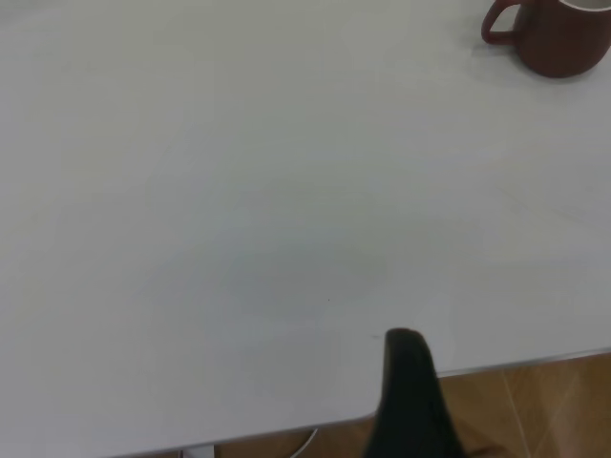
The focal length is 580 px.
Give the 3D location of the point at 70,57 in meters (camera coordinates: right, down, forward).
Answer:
(-0.249, -0.184, 0.609)

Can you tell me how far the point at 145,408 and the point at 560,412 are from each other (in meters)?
1.147

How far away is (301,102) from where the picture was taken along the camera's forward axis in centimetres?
57.9

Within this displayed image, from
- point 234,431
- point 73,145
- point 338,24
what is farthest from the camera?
point 338,24

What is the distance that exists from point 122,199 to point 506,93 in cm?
38.0

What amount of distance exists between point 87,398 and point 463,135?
1.320 feet

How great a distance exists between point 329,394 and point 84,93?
15.09 inches

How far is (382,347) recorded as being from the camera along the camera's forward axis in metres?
0.115

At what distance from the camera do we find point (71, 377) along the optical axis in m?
0.475

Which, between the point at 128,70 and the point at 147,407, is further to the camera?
the point at 128,70

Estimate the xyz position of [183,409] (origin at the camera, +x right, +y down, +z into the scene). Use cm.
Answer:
(-10.1, 13.7, 46.2)

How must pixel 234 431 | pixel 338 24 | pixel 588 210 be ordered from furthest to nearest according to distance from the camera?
pixel 338 24 → pixel 588 210 → pixel 234 431

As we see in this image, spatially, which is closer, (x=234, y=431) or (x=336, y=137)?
(x=234, y=431)

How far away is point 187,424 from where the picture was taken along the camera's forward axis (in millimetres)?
458

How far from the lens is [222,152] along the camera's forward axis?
0.558m

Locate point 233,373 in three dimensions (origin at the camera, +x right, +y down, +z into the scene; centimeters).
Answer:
(-6.3, 11.1, 47.3)

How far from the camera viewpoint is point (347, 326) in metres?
0.486

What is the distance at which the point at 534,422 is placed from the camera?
1.332 m

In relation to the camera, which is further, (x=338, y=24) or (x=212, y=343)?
(x=338, y=24)

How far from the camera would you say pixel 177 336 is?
0.486m

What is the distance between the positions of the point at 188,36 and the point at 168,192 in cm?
18.4

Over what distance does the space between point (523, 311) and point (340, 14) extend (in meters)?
0.357

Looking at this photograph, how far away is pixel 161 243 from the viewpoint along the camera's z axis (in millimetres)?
521
